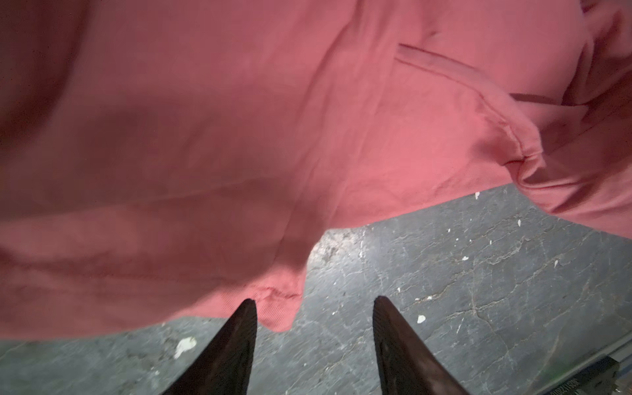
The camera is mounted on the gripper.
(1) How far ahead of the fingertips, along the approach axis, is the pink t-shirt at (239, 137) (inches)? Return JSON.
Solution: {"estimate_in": 1.3}
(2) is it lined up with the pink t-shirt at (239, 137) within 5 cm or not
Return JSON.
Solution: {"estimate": false}
